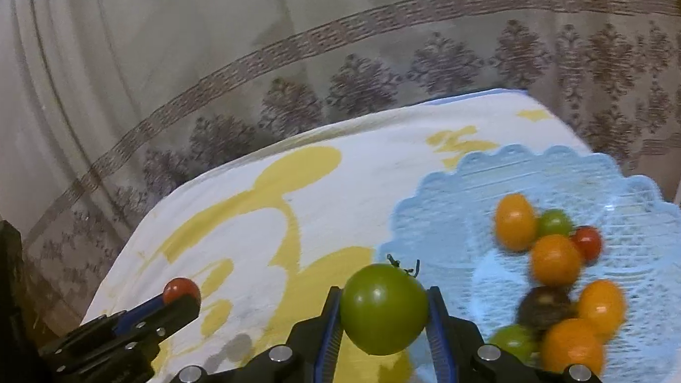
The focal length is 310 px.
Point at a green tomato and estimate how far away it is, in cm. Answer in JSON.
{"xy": [384, 316], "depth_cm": 10.2}
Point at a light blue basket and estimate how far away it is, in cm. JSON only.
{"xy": [485, 182], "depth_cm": 24.1}
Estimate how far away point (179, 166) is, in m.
0.61
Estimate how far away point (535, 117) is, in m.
0.36
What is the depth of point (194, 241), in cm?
38.1
